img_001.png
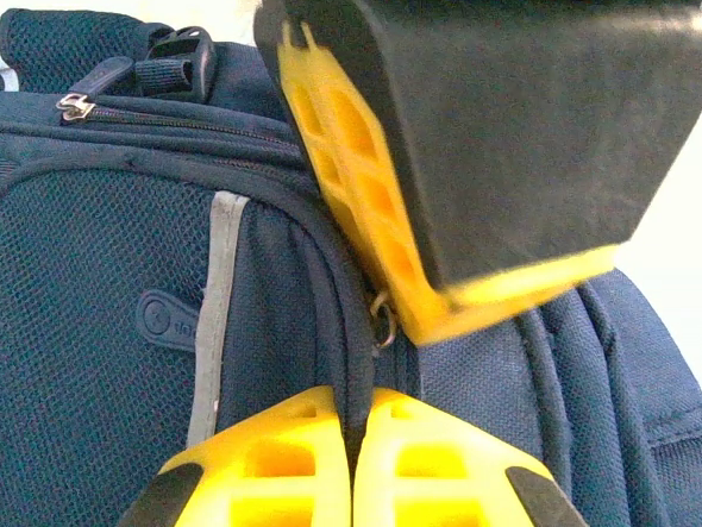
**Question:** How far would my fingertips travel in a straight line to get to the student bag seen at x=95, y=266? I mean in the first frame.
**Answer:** Something like 7.4 cm.

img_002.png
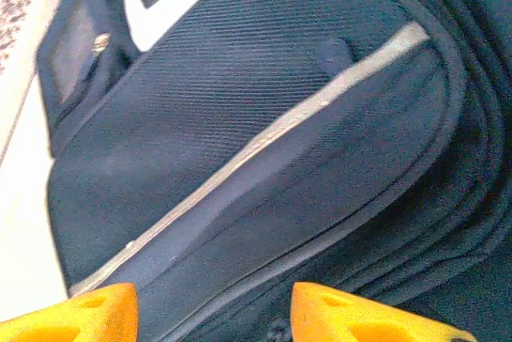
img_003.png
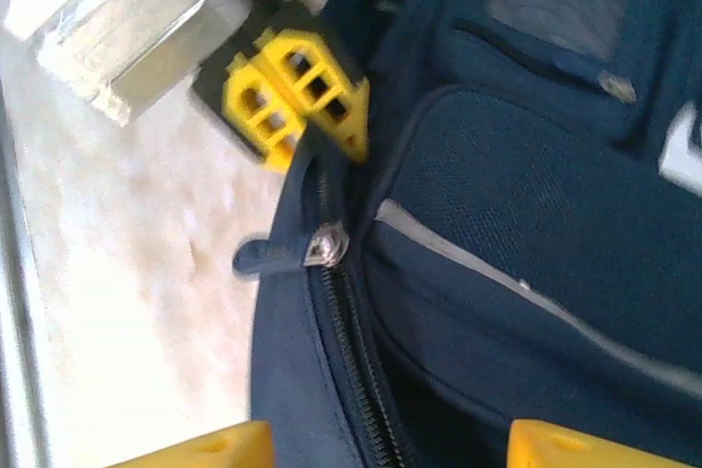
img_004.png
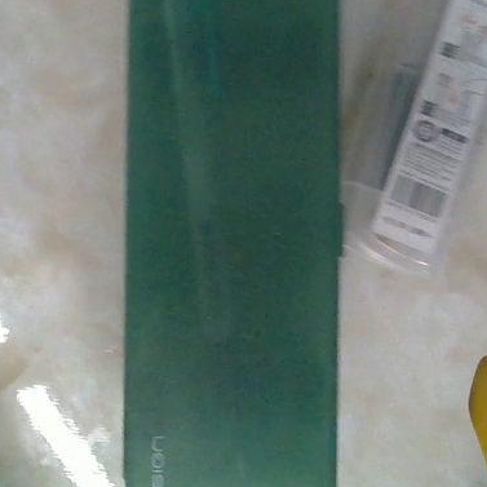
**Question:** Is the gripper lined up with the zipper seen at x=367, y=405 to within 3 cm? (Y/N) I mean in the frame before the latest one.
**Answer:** Y

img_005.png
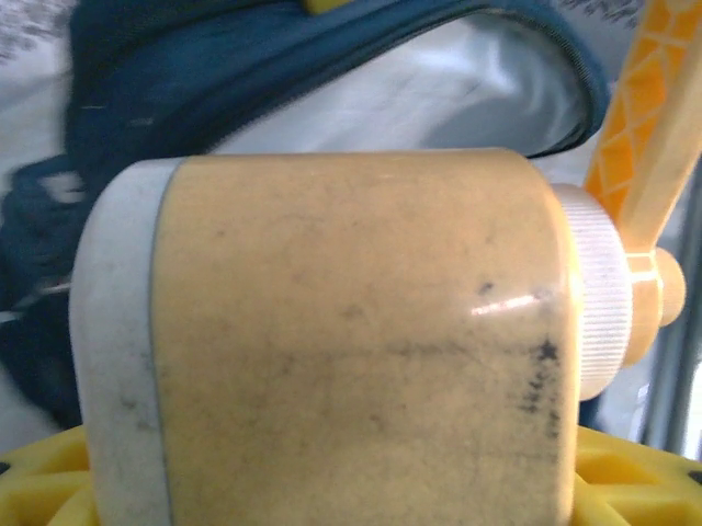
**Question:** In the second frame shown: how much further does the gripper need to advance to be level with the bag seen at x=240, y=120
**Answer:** Roughly 10.1 cm.

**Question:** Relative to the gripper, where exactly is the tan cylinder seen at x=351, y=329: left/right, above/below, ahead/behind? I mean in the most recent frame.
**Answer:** Move 0.0 cm right, 4.5 cm up and 2.9 cm back.

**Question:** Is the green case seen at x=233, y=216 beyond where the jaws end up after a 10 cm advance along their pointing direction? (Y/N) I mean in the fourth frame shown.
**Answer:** N

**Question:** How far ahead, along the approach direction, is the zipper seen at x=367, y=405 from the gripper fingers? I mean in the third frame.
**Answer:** Approx. 3.2 cm.

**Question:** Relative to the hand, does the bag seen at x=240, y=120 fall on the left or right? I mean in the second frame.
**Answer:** Right, that's it.

